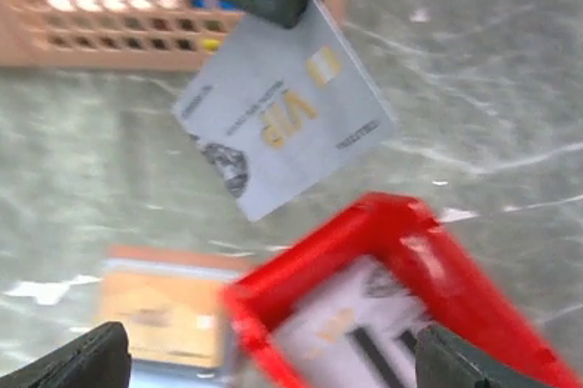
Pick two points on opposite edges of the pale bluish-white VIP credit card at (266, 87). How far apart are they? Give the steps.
Actual size ≈ 5.3 cm
Opposite edges: (232, 34), (325, 177)
Size in pixels = √((325 - 232)² + (177 - 34)²) = 171 px
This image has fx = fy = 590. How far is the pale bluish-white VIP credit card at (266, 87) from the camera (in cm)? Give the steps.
Depth = focal length × actual size / size in pixels = 590 × 5.3 / 171 = 18.3 cm
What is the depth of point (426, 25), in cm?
46.2
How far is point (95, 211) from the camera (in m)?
0.427
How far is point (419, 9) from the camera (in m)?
0.468
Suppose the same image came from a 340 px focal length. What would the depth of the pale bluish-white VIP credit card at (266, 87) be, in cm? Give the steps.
Depth = focal length × actual size / size in pixels = 340 × 5.3 / 171 = 10.5 cm
